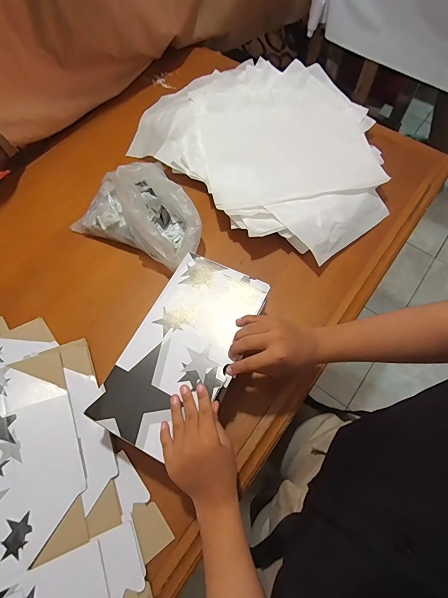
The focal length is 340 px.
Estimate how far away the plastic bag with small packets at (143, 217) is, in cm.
61.7
